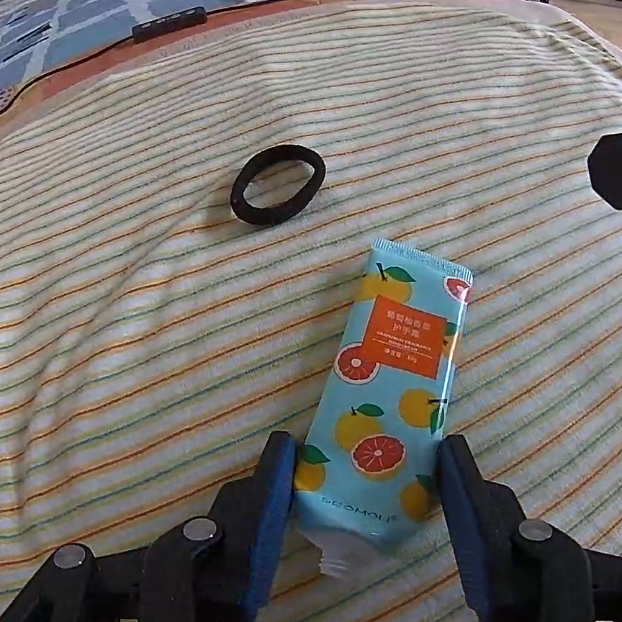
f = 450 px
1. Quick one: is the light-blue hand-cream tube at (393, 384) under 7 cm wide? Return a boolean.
true
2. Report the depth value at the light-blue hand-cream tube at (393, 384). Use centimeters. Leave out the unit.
12.6
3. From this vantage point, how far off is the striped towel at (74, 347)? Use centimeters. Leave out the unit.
13.1
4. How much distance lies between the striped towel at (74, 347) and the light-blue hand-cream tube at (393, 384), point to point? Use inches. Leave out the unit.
4.3
